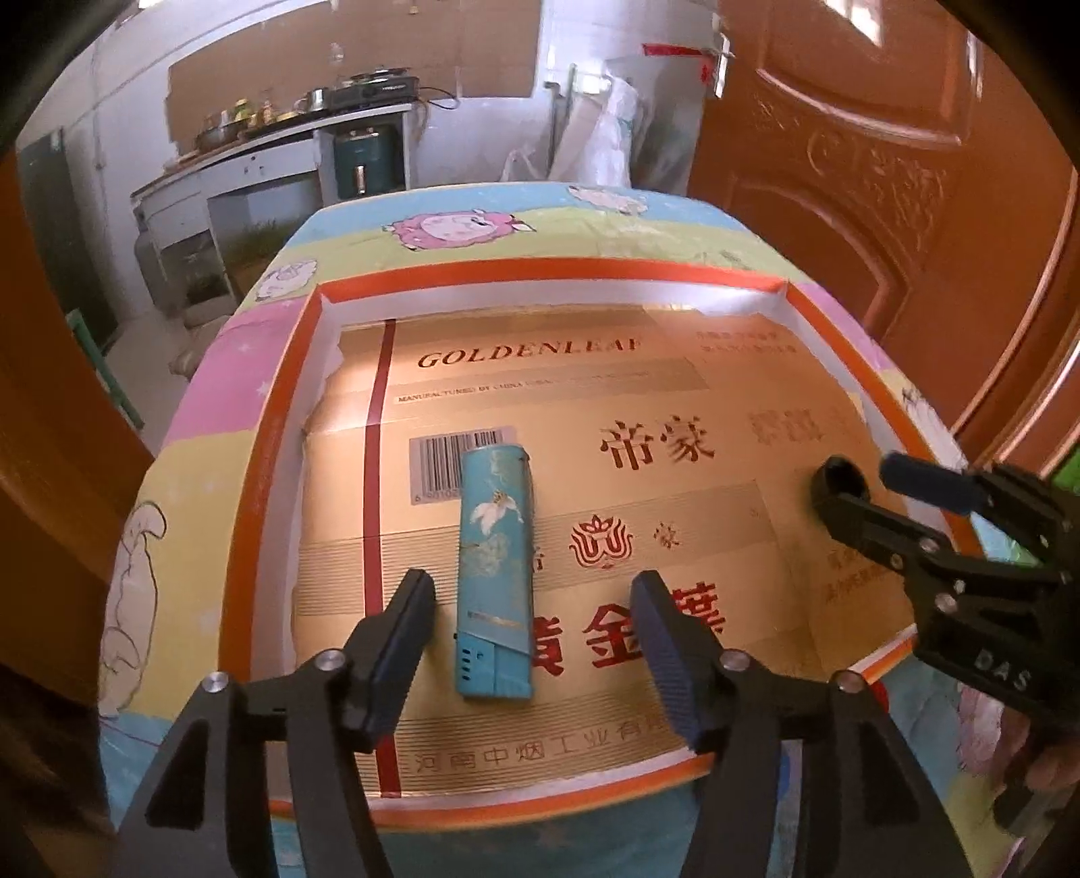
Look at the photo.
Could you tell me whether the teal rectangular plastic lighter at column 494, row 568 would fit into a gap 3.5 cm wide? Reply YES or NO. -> YES.
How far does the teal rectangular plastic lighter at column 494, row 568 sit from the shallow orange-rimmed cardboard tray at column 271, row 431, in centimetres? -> Around 9.6 cm.
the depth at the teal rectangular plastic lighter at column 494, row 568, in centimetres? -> Around 11.7 cm.
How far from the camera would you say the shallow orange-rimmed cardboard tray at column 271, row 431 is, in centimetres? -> Around 13.0 cm.
